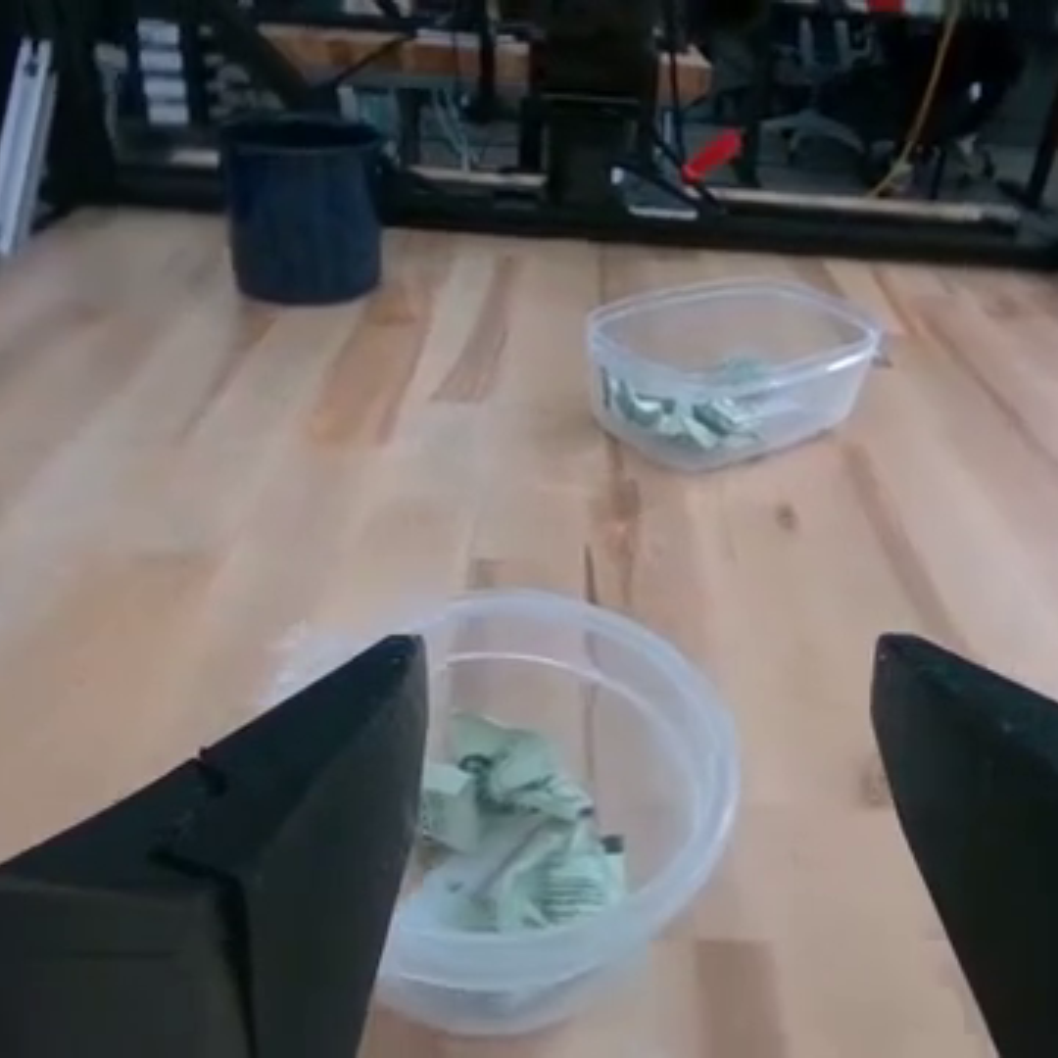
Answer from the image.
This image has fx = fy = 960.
More than 20 centimetres wide: is that true of the black cup? No.
what depth is the black cup at
[centimeters] 51.1 centimetres.
